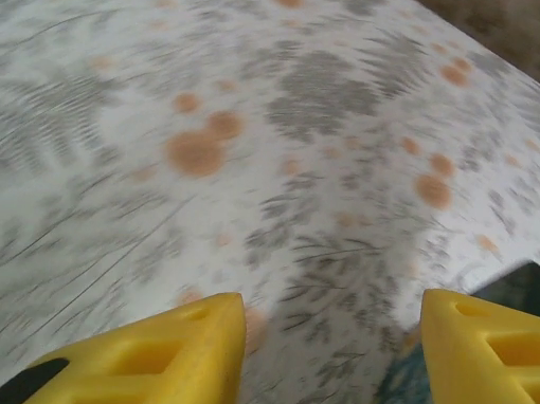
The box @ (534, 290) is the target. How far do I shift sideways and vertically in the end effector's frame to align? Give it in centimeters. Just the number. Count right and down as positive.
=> (+9.5, +6.6)
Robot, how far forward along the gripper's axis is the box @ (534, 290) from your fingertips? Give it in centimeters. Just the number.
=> 7.5
